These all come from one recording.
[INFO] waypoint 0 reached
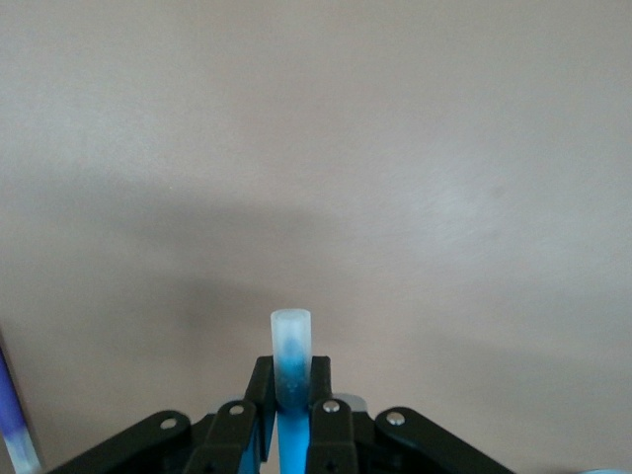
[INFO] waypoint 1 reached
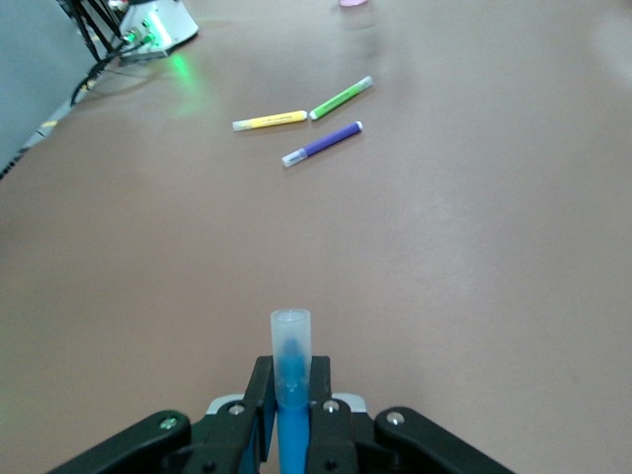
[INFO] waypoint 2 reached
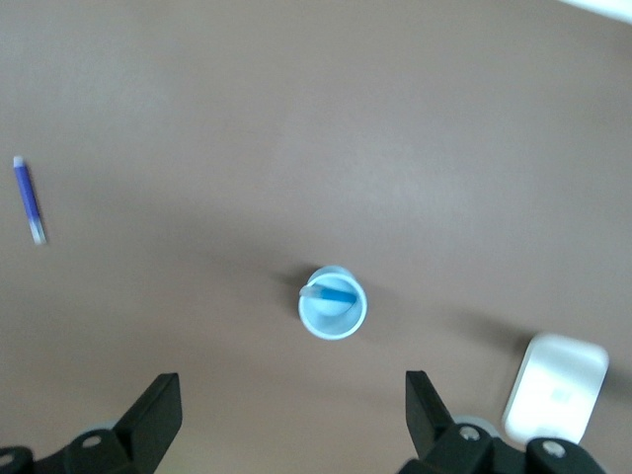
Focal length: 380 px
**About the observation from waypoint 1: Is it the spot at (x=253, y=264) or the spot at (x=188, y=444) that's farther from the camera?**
spot at (x=253, y=264)

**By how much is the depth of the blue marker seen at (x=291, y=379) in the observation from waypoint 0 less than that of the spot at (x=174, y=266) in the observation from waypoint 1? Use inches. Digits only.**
13.3

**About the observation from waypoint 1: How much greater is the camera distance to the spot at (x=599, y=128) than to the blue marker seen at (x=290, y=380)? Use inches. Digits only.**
12.7

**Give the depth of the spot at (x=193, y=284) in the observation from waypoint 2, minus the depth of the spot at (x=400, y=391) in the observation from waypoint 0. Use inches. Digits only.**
12.1

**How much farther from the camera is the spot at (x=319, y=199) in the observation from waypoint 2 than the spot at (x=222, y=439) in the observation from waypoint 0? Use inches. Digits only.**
19.4

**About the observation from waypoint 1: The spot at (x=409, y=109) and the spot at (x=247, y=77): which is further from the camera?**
spot at (x=247, y=77)

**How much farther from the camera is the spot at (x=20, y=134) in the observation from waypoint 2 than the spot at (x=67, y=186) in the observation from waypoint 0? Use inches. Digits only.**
11.9

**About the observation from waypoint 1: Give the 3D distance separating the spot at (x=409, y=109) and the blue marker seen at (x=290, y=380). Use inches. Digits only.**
21.0

